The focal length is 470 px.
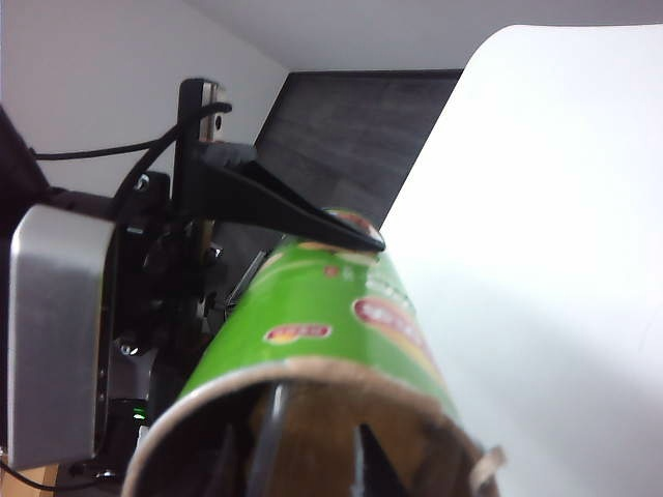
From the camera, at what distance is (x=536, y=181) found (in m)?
0.435

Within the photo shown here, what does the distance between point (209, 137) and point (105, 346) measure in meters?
0.103

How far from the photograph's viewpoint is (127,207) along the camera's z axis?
0.648ft

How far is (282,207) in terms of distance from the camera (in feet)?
0.642

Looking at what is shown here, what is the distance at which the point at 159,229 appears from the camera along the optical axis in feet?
0.649

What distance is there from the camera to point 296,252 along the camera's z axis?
0.195m

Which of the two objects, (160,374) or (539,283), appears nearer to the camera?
(160,374)

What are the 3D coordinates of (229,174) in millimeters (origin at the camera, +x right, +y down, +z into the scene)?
(-43, -29, 188)

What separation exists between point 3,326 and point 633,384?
33.6 cm

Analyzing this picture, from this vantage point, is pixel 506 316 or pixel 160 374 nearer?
pixel 160 374

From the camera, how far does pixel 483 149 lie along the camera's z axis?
51.2 cm

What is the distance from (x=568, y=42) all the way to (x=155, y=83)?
239.2 cm

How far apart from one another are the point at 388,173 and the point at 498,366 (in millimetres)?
1480

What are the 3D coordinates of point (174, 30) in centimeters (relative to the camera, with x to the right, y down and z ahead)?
(-82.9, -110.2, 241.0)

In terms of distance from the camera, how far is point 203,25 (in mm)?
2475

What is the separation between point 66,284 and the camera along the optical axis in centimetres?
12.7

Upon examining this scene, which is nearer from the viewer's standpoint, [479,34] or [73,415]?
[73,415]
